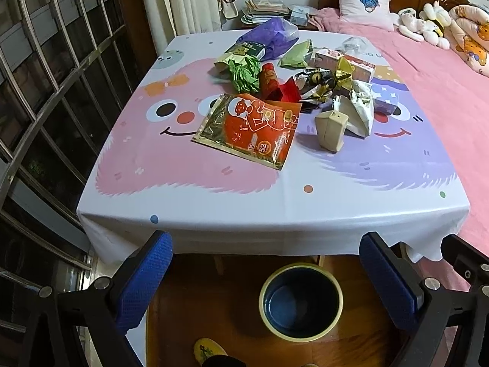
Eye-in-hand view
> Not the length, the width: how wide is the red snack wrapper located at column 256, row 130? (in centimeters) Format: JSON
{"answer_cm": 10.1}
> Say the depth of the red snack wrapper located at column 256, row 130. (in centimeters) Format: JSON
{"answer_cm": 36.7}
